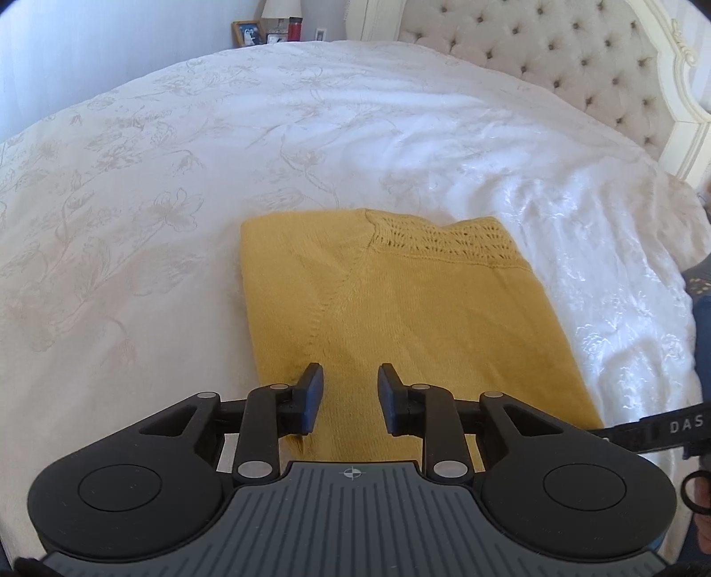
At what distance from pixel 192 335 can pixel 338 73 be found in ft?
2.151

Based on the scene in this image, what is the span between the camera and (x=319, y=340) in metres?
0.171

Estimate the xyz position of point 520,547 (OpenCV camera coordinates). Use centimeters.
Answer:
(2.8, 4.1, 3.7)

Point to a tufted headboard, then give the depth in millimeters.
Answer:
[555,58], 883 millimeters

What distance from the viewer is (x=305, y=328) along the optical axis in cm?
17.8

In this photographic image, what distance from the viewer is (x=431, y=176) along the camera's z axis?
1.248ft

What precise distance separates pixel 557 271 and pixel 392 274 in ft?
0.666

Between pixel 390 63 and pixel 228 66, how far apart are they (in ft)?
1.615

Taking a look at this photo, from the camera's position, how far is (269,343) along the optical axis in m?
0.172

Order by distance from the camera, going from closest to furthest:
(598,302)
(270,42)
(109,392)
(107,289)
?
(109,392)
(107,289)
(598,302)
(270,42)

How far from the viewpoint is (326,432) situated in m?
0.146

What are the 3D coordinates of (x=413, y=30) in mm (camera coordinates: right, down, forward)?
(275, -1172, 1088)

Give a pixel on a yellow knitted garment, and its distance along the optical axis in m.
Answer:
(382, 310), 0.188 m

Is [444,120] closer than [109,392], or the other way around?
[109,392]

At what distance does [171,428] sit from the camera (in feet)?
0.253

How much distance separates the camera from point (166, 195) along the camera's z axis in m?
0.275

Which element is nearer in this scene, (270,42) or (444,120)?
(444,120)

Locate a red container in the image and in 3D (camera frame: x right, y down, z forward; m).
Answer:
[294, 27], at (-0.247, -1.181, 1.079)

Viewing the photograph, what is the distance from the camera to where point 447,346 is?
17.7 centimetres

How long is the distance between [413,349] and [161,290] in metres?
0.174

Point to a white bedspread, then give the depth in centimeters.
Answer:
(155, 186), 28.2 centimeters
